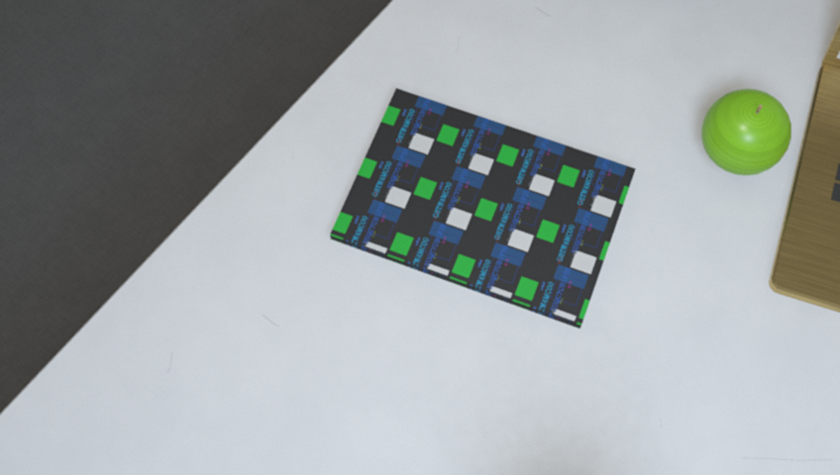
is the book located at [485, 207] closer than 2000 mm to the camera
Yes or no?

yes

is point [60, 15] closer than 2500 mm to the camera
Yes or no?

yes

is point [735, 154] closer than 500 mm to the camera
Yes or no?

no

